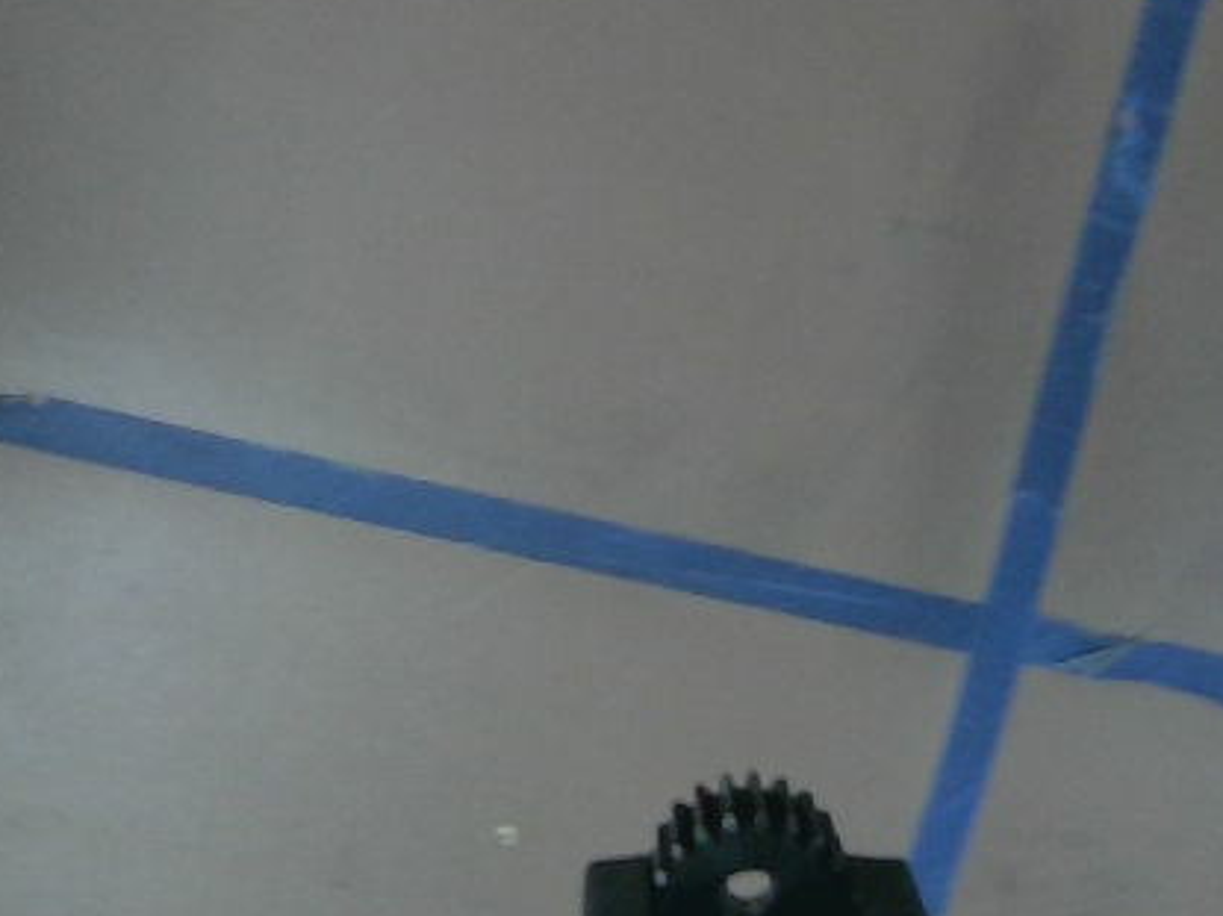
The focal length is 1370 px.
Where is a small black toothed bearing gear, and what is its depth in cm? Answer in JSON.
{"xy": [752, 908], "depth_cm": 14.3}
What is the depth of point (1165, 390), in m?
0.25
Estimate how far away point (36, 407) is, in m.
0.24
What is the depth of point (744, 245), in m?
0.24
